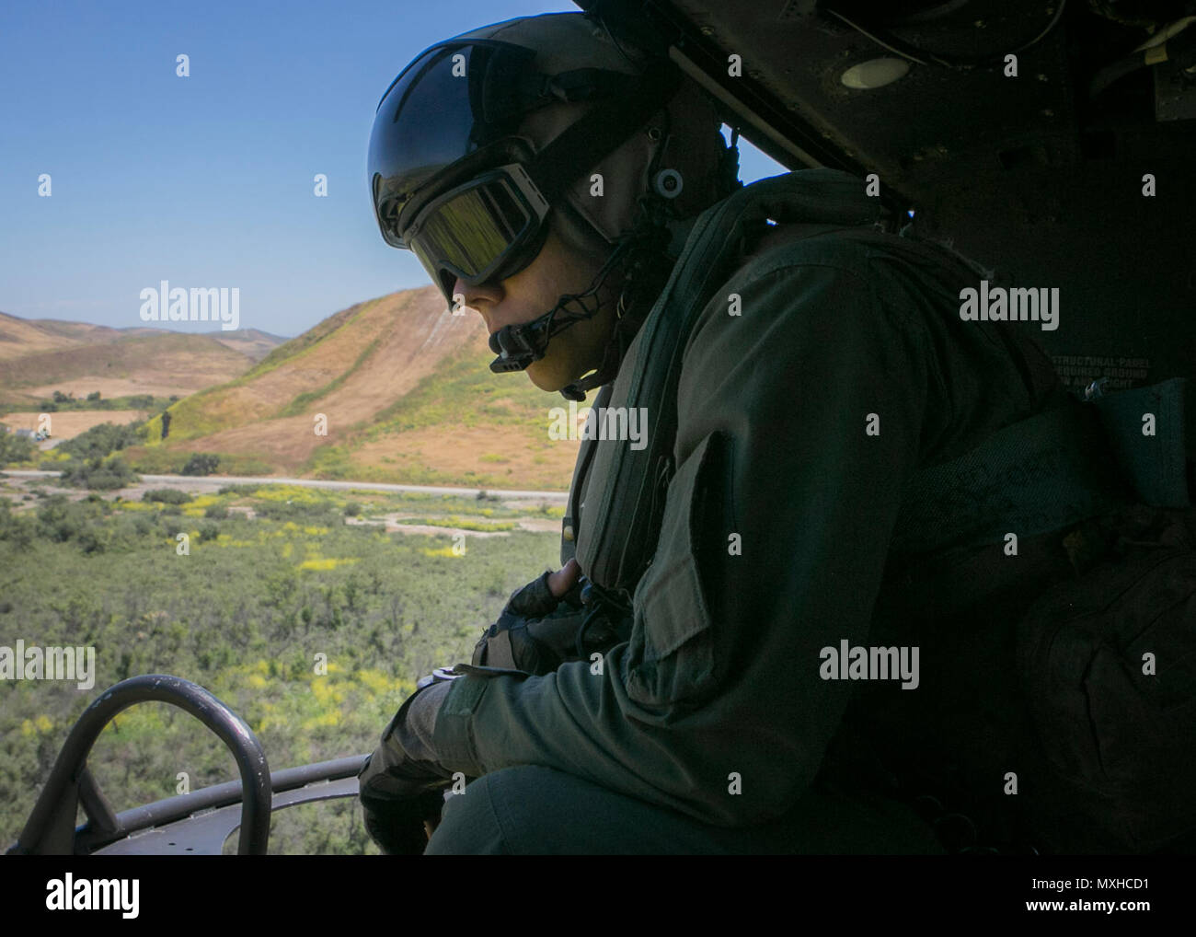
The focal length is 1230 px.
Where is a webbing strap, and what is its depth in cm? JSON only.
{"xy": [1052, 471], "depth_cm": 82.4}
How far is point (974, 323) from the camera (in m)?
0.836
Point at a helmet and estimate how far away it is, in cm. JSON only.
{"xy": [537, 154], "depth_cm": 108.2}
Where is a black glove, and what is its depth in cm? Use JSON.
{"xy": [406, 776], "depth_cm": 100.2}
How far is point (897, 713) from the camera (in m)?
0.872
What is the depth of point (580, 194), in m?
1.088
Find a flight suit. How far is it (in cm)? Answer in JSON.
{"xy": [773, 572], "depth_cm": 73.5}
